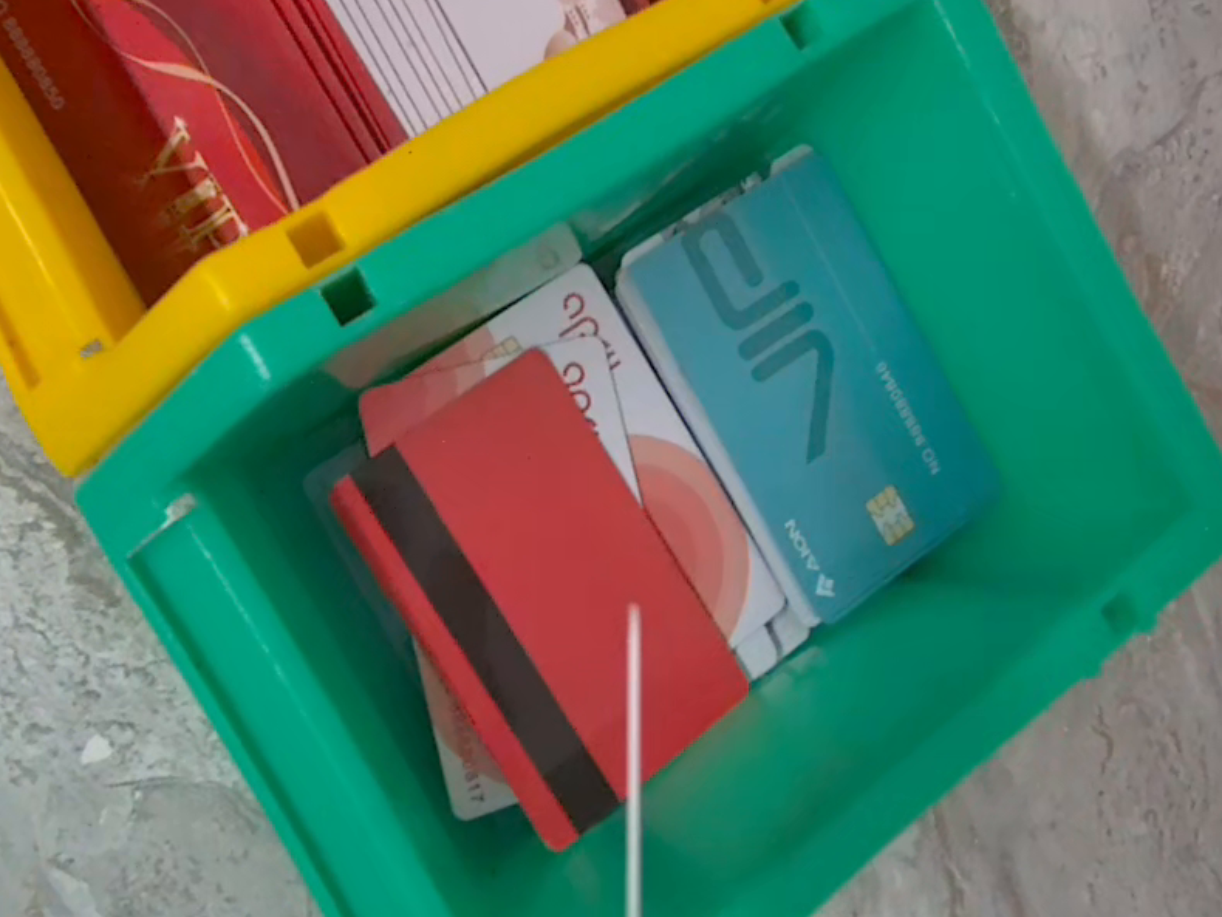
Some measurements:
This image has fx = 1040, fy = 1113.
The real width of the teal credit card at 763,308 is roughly 0.057 meters.
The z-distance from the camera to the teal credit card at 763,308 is 0.231 meters.
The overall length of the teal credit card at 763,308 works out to 0.088 meters.
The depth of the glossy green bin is 0.206 meters.
